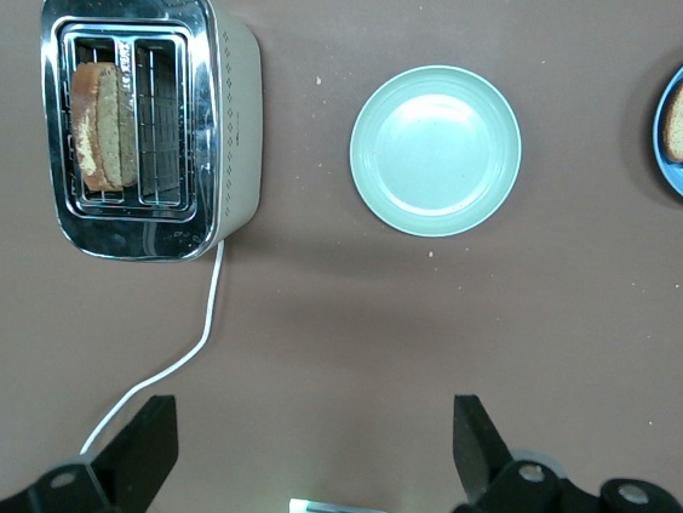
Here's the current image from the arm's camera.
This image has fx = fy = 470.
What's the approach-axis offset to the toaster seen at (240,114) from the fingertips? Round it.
About 32 centimeters
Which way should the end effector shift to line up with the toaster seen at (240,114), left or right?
Left
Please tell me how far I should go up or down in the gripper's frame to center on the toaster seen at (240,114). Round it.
Up: 15 centimeters
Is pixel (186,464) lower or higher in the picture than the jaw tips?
Lower
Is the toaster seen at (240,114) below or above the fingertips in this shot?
Above
